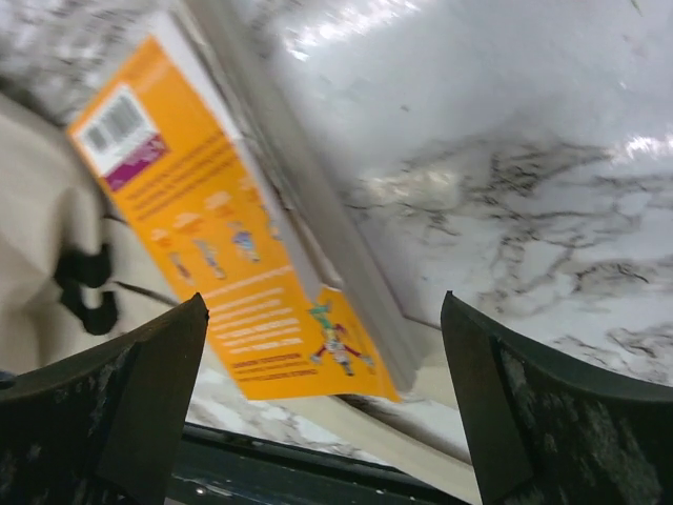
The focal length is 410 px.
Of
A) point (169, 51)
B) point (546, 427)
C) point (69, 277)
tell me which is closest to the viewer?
point (546, 427)

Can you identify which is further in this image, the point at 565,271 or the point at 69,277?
the point at 69,277

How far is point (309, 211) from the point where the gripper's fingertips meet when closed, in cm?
5.1

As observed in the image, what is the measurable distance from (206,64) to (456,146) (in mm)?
104

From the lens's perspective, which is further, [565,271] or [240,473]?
[240,473]

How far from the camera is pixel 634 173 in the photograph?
0.143 m

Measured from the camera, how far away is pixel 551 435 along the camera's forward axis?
73mm

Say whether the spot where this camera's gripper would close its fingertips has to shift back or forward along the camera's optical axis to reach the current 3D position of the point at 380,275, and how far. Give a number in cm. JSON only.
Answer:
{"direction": "forward", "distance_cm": 5.9}

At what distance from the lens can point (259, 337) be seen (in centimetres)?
23.6

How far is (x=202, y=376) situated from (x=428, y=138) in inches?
10.44

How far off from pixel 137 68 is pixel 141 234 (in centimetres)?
9.5

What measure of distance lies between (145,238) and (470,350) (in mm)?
198

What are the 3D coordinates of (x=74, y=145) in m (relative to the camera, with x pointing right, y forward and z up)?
(-0.151, 0.232, 0.062)

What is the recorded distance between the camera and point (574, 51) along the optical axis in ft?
0.436

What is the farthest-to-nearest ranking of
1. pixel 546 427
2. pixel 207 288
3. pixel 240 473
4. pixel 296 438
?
pixel 240 473, pixel 296 438, pixel 207 288, pixel 546 427

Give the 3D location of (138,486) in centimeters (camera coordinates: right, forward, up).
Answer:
(-4.9, 9.9, -5.6)

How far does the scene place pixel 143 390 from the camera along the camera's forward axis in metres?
0.102

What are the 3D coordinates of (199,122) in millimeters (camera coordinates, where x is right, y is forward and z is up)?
(-62, 183, 59)

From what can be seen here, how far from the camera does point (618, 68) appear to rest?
0.428 feet

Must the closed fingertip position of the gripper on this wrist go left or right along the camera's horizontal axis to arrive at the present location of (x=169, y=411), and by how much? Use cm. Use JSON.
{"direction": "left", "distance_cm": 4.2}

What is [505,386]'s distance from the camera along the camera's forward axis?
0.305ft

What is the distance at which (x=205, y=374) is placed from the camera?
328mm

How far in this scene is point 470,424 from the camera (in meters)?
0.119

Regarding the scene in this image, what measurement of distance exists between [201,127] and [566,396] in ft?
0.568

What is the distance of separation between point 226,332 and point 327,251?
0.103 meters

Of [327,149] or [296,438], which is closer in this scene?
[327,149]

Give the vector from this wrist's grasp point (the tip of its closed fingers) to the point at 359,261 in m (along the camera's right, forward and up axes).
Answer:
(0.015, 0.048, 0.016)
